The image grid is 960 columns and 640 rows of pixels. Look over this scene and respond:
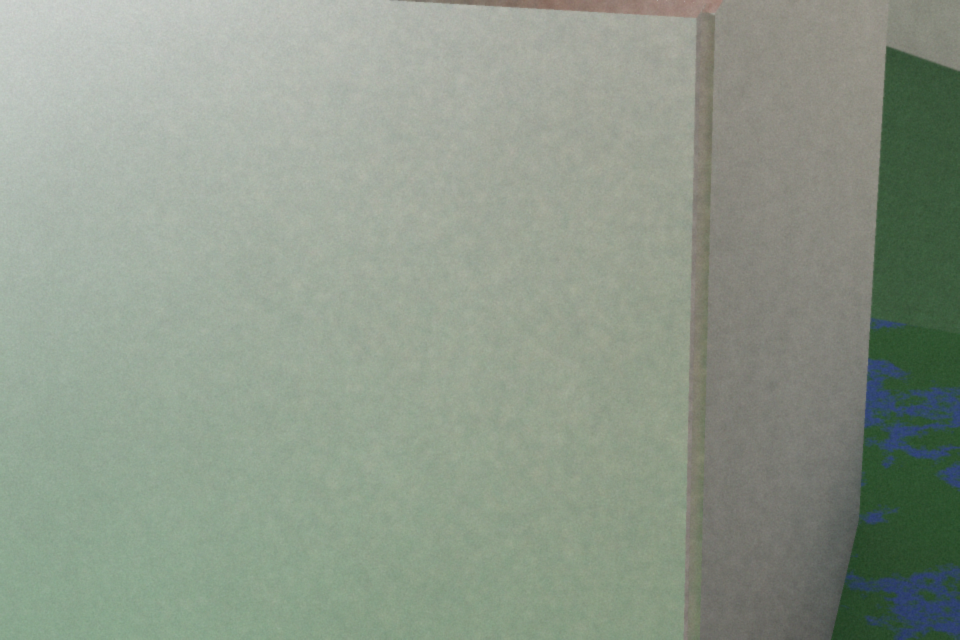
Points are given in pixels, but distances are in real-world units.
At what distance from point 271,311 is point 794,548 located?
0.319m

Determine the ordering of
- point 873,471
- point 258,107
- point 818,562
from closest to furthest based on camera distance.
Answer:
1. point 258,107
2. point 818,562
3. point 873,471

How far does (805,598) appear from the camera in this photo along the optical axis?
36.43 inches

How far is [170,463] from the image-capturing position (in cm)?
64.4

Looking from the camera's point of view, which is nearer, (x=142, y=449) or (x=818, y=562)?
(x=142, y=449)

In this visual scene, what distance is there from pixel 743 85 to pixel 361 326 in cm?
12.4

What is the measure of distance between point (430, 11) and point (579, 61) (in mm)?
40

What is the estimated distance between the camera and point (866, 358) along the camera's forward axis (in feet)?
3.693

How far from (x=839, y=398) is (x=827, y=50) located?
0.746ft

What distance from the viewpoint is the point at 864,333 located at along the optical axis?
109.9cm

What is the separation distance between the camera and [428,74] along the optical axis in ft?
1.881

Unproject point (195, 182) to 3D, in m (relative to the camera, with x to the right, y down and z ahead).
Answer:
(-0.077, -0.037, 0.604)

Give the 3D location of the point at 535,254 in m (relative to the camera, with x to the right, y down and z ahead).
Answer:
(0.015, -0.017, 0.586)

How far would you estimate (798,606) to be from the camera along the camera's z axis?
89.9 centimetres

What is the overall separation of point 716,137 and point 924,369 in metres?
0.797

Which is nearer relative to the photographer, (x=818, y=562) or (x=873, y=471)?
(x=818, y=562)

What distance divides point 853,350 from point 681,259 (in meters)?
0.486

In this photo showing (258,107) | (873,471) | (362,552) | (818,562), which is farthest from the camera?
(873,471)

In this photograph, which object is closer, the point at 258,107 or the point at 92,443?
the point at 258,107

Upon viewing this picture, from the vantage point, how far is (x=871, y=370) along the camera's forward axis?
134.0 centimetres

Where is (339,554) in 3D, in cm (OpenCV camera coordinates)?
(-4.0, 6.8, 64.2)

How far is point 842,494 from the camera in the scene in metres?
1.059

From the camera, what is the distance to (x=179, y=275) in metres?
0.618
